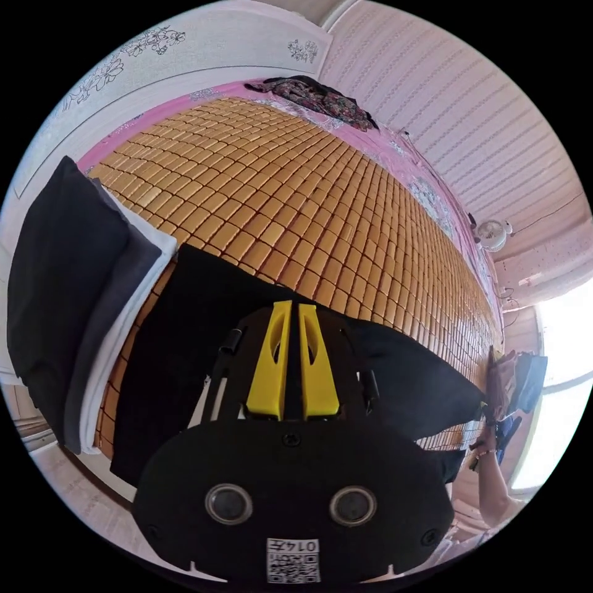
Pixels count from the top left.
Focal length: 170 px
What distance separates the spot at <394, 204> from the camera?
15.5 in.
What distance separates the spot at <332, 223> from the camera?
11.1 in.
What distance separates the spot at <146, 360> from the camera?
5.7 in.
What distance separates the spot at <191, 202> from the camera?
7.9 in.
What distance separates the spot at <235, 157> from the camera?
9.7 in.
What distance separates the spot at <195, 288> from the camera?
7.2 in.
